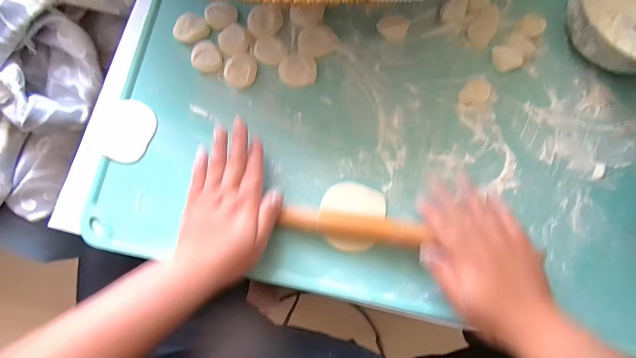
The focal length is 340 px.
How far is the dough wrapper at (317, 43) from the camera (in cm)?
39.4
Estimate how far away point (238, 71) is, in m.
0.383
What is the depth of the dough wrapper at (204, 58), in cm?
39.1
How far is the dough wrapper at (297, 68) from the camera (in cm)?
38.8
